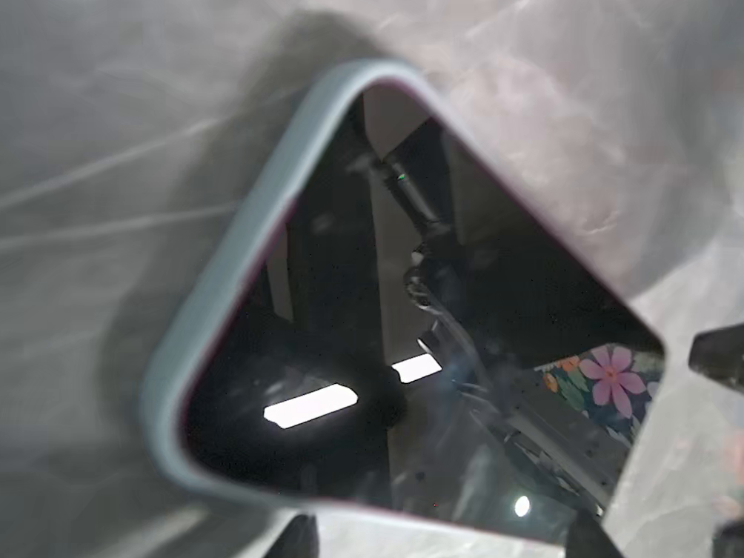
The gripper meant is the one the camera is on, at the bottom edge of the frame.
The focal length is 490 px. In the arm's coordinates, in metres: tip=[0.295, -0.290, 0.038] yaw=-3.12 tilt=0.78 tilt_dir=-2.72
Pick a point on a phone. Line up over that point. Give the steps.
Phone: at (397, 359)
Where the gripper would land: (441, 543)
Offset right in the image ≈ 0.007 m, after correcting for the viewing angle (in raw pixels, the point is left of the landing spot)
Offset up in the image ≈ 0.028 m
Image right, in the arm's axes = (cos(yaw), sin(yaw)) = (cos(-3.12), sin(-3.12)) = (-1.000, -0.022)
Image up, in the arm's axes = (-sin(yaw), cos(yaw)) = (0.022, -1.000)
Move = offset right × image right + offset up × image up = 0.007 × (-1.000, -0.022) + 0.028 × (0.022, -1.000) = (-0.006, -0.028) m
Target = tip + move = (0.295, -0.290) + (-0.006, -0.028) = (0.289, -0.318) m
Distance to move = √((-0.006)² + (-0.028)²) = 0.029 m
Lined up before the move (within 0.02 m)? 0.029 ≥ 0.02, so no
